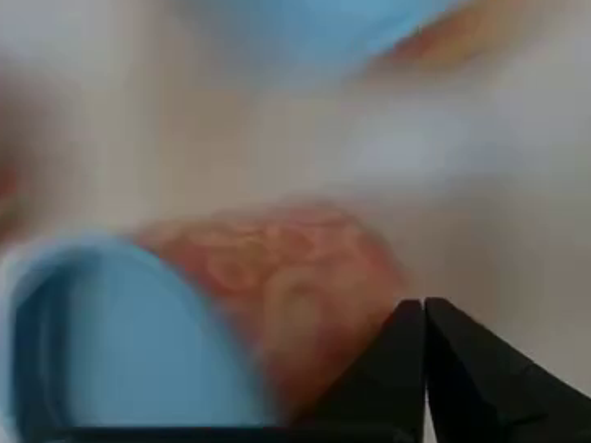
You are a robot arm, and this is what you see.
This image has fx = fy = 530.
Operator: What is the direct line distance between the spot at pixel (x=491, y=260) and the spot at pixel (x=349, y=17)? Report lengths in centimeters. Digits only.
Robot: 6.7
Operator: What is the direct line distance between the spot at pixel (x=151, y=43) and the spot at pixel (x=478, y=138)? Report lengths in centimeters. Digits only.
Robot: 10.0
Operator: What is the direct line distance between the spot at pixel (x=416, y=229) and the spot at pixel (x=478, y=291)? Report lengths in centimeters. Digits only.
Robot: 2.1
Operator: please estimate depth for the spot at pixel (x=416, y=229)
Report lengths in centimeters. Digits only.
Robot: 12.4
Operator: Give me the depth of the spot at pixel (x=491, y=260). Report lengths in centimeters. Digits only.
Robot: 11.6
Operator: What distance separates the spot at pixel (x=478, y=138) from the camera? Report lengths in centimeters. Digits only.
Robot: 11.3
